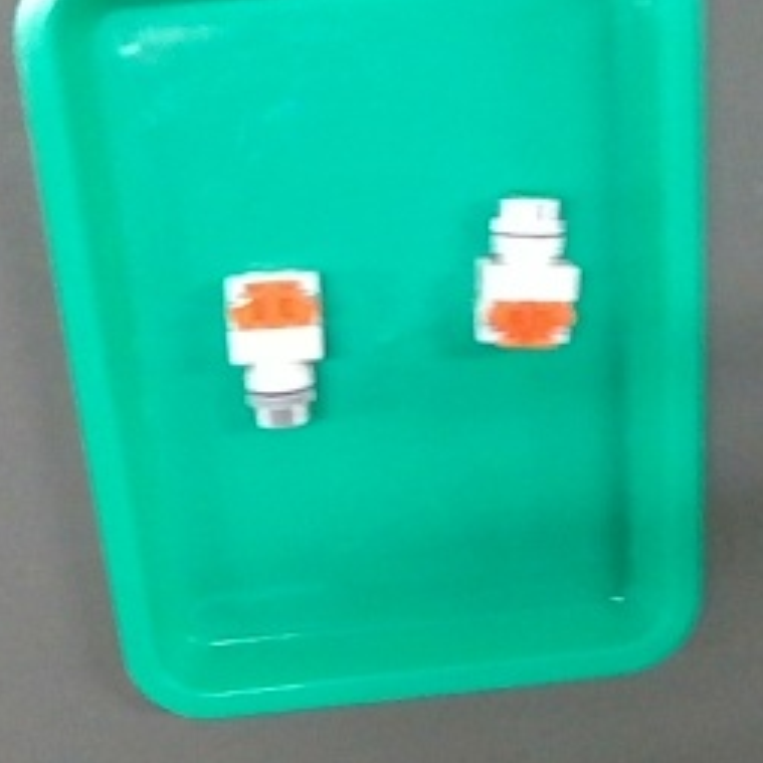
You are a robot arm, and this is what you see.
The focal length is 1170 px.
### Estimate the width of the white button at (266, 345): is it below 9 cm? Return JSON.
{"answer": true}

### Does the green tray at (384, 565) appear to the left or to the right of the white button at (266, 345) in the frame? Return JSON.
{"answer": "right"}

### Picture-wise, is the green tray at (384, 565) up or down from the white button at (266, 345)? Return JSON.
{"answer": "down"}

